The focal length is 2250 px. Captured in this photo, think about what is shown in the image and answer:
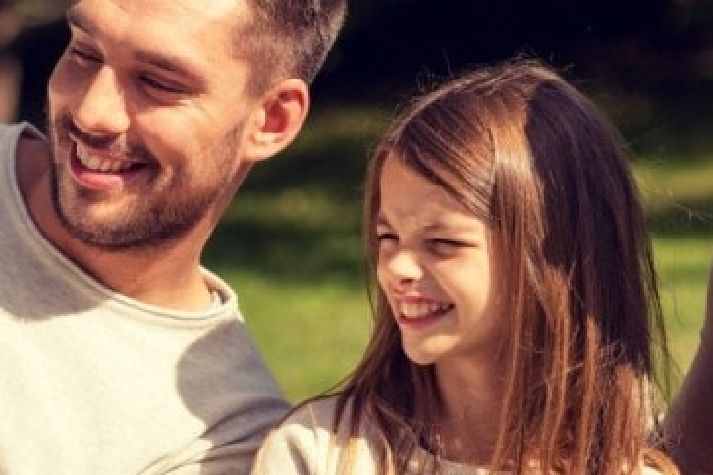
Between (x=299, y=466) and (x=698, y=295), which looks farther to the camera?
(x=698, y=295)

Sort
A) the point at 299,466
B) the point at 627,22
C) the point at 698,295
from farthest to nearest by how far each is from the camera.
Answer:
the point at 627,22
the point at 698,295
the point at 299,466

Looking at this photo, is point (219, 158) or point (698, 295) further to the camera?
point (698, 295)

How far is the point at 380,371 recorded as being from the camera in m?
2.92

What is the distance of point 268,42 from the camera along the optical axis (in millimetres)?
3054

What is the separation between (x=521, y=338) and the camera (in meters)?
2.85

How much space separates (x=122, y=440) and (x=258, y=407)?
8.1 inches

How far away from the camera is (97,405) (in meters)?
2.95

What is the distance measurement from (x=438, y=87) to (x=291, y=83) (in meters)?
0.22

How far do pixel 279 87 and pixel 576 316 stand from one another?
0.53 metres

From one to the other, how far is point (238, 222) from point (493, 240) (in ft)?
30.4

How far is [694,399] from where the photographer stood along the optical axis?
323 centimetres

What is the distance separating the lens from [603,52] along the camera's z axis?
17142mm

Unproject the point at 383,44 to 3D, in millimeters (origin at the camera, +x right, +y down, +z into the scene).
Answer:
(210, -1480, 17177)

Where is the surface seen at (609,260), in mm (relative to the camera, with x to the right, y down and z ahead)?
(330, 29, 2930)

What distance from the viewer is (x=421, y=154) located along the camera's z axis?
2867 millimetres

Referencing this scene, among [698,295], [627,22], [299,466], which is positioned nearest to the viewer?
[299,466]

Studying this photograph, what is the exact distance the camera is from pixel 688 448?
325cm

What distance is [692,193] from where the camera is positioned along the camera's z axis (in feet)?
39.7

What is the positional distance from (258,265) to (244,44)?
25.5 ft

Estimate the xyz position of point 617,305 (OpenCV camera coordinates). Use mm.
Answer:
(341, 88, 2939)

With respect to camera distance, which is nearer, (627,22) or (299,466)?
(299,466)

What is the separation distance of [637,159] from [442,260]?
992 centimetres
